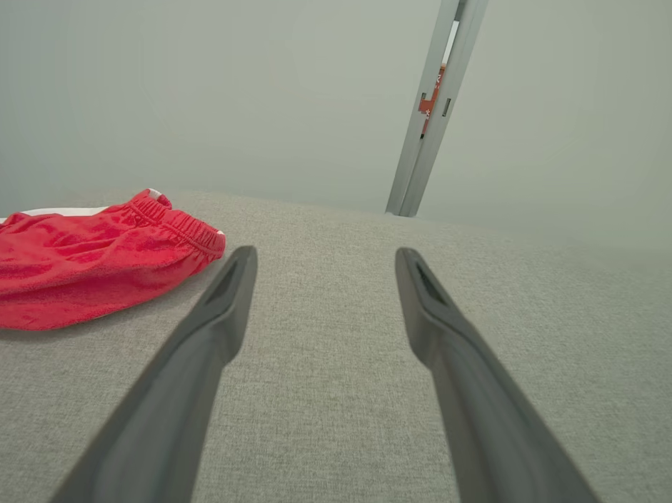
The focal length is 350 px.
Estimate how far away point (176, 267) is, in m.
0.25
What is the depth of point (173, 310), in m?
0.26
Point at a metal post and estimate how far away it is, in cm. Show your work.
Position in the image: (406, 170)
Edges: (415, 97), (454, 108)
Apparent size = √((454 − 415)² + (108 − 97)²) = 41 px
Physical size ≈ 8.1 cm
Depth = focal length × physical size ÷ apparent size = 350 × 8.1 ÷ 41 = 69.1 cm
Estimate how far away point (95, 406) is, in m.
0.19
